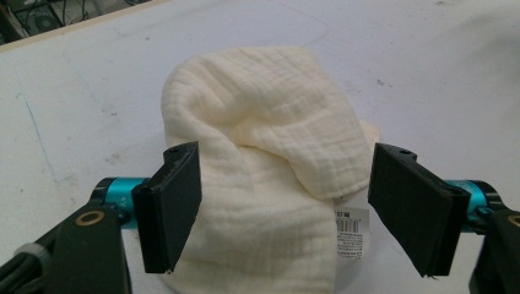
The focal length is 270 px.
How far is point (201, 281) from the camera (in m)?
0.128
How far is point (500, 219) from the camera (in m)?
0.061
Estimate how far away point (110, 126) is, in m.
0.234
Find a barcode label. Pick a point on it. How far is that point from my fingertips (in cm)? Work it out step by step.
Where the fingertips would meet: at (282, 164), depth ≈ 11.4 cm
Barcode label: at (350, 228), depth ≈ 15.5 cm
Ahead = object depth - fingertip depth = 15.5 - 11.4 = 4.1 cm
Right of the fingertips ≈ 4.3 cm
Down from the fingertips ≈ 4.0 cm
Total distance = √(ahead² + right² + down²) = √(4.1² + 4.3² + 4.0²) = 7.2 cm
